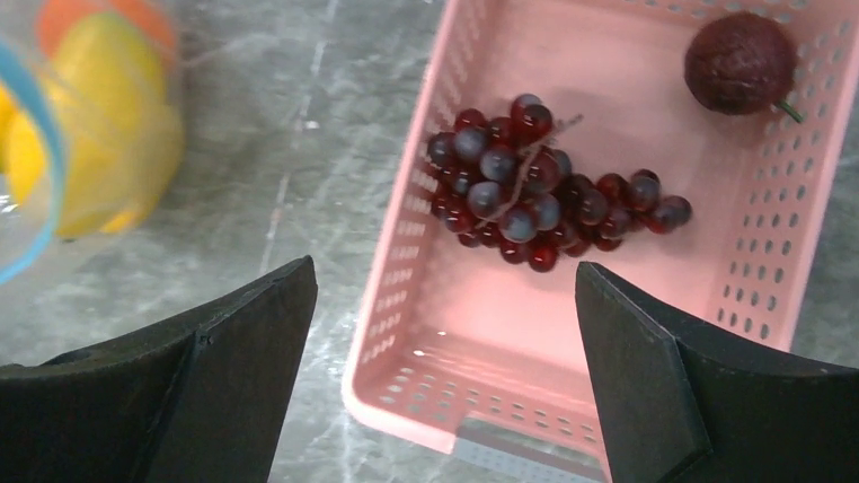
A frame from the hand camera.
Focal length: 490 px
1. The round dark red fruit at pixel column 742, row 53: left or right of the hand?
Right
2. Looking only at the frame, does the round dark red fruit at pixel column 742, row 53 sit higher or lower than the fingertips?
Higher
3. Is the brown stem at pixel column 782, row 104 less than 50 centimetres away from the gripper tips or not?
Yes
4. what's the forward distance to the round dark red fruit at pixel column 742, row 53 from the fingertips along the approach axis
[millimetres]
About 162 millimetres
